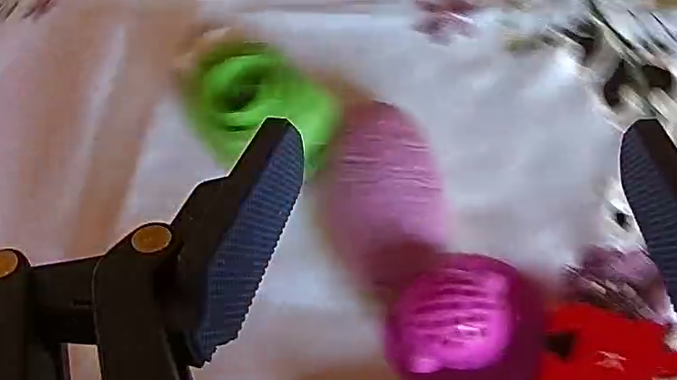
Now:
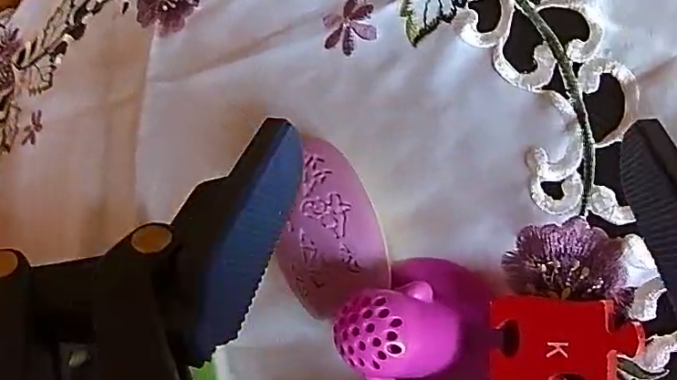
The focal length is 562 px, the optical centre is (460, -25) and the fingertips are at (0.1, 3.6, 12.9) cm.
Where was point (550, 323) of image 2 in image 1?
[609, 334]
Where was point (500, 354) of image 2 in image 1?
[553, 358]
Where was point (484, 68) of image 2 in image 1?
[576, 96]
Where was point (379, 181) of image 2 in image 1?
[451, 171]
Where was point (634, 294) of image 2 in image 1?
[671, 327]
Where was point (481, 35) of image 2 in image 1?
[580, 66]
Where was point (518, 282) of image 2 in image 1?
[573, 296]
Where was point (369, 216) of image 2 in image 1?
[443, 200]
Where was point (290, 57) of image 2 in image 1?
[375, 28]
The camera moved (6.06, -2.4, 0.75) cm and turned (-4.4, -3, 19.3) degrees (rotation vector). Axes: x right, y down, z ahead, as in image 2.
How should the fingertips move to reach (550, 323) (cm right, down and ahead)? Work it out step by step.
Same point in image 1: (609, 334)
Lens distortion: too large to triangulate
Estimated depth ≈ 14.0 cm
Right of the camera ≈ 2.6 cm
Down from the camera ≈ 10.2 cm
From the fingertips = (right, down, depth) - fingertips = (2.6, 10.2, 14.0) - (0.1, 3.6, 12.9) = (2.5, 6.6, 1.1) cm
Between the fingers? no
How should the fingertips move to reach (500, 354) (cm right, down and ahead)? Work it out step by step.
Same point in image 1: (553, 358)
Lens distortion: too large to triangulate
Estimated depth ≈ 14.0 cm
Right of the camera ≈ 1.2 cm
Down from the camera ≈ 11.4 cm
From the fingertips = (right, down, depth) - fingertips = (1.2, 11.4, 14.0) - (0.1, 3.6, 12.9) = (1.1, 7.8, 1.1) cm
Between the fingers? no
